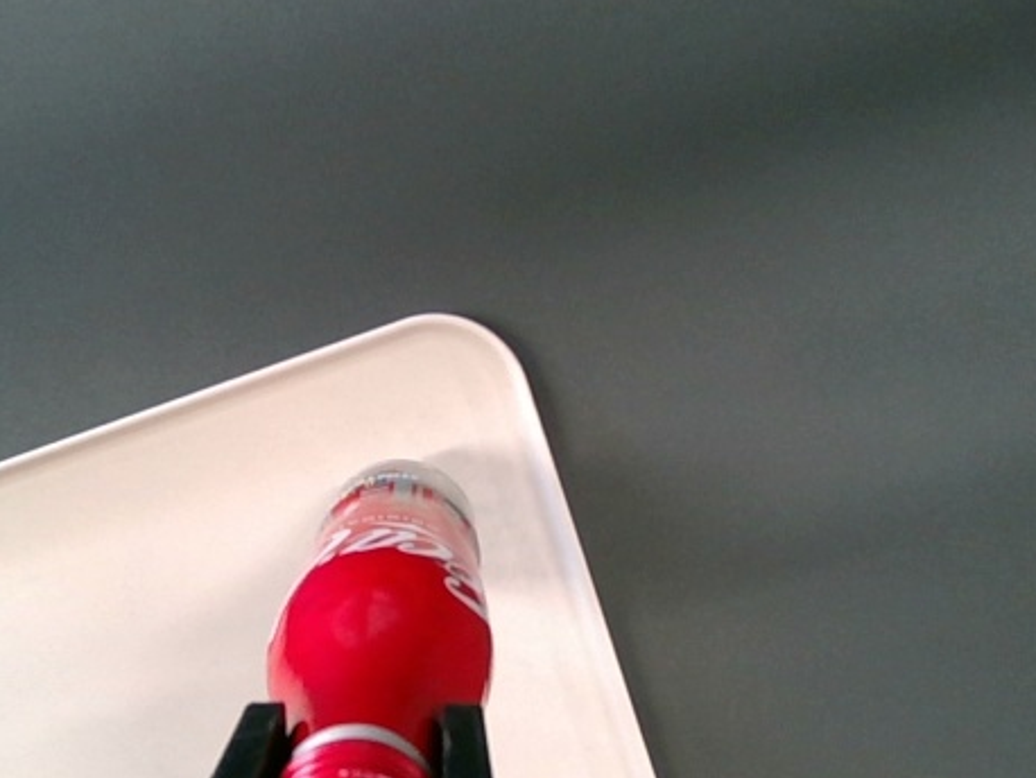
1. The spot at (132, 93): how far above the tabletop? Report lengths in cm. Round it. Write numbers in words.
zero centimetres
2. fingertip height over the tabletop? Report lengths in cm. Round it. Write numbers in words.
seventeen centimetres
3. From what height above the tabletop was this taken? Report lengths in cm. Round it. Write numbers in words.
thirty-two centimetres
